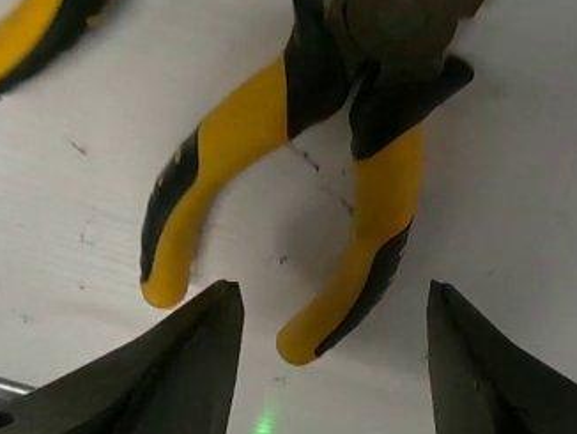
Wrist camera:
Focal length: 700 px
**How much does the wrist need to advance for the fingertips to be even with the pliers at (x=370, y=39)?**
Around 1.8 centimetres forward.

